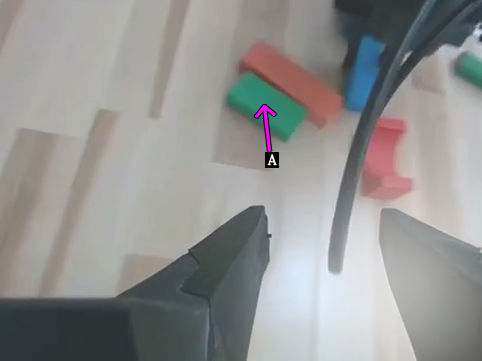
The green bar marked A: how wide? about 34 mm
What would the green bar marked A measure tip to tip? about 60 mm
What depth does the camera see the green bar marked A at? about 292 mm
